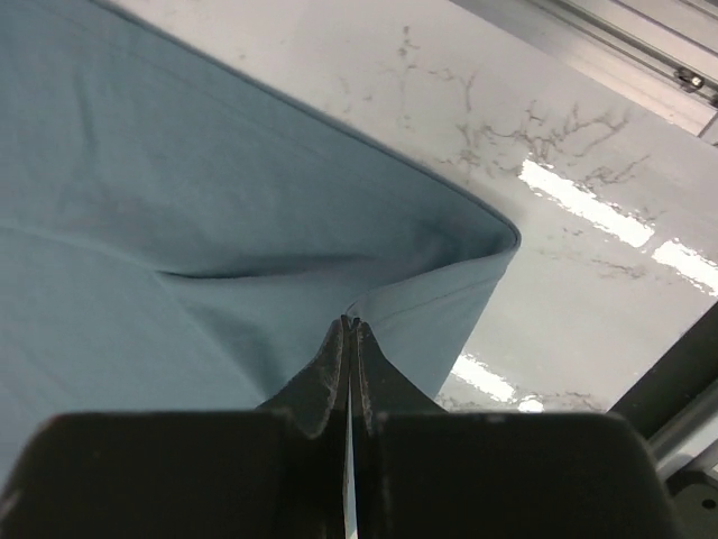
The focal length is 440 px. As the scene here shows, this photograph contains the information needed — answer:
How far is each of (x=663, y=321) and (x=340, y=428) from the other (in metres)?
0.223

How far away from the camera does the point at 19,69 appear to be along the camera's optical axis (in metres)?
0.289

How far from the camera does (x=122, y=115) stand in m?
0.277

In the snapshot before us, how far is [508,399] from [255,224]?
0.185m

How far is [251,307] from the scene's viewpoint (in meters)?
0.282

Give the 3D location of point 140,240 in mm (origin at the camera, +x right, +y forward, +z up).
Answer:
(-148, 299, 20)

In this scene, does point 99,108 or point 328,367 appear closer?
point 328,367

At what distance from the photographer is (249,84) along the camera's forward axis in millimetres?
248

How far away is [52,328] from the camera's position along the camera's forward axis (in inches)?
13.73

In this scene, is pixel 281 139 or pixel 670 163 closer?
pixel 670 163

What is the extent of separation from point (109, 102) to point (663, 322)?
0.346 m

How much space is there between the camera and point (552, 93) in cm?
20.7

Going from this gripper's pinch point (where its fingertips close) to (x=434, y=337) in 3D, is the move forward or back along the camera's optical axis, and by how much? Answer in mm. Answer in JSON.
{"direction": "forward", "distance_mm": 102}

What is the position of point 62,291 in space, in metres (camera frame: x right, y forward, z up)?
(-0.227, 0.334, -0.016)

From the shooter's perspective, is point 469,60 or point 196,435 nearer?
point 196,435

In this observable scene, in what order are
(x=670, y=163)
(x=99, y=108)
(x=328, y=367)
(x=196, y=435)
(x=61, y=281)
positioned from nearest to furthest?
1. (x=196, y=435)
2. (x=328, y=367)
3. (x=670, y=163)
4. (x=99, y=108)
5. (x=61, y=281)

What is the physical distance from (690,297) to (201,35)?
295 mm

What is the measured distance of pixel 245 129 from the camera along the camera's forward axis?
0.256m

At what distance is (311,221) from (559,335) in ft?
0.502

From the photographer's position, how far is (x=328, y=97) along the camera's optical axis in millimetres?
238

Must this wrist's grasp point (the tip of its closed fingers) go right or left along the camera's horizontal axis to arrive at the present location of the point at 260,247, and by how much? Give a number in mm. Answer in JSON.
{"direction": "left", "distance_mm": 58}

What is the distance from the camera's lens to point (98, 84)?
0.275 metres

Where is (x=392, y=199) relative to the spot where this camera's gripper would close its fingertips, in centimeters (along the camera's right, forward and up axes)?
(2.1, 9.2, 6.0)

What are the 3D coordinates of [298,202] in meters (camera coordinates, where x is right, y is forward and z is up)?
(-0.034, 0.259, 0.040)

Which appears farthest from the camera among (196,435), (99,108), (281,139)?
(99,108)

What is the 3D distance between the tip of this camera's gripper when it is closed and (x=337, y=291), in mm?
112

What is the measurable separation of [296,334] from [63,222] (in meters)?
0.193
